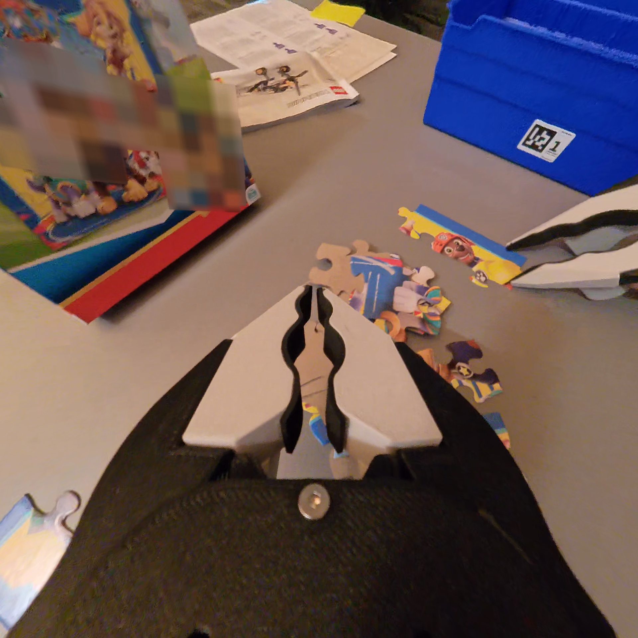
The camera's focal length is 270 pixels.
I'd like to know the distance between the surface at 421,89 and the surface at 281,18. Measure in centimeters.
29.2 cm
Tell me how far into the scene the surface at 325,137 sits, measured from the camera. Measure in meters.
0.324 m
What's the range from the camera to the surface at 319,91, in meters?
0.347 m
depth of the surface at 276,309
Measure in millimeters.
114 mm
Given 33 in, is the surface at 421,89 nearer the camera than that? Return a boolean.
true
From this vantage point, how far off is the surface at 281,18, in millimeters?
455 mm
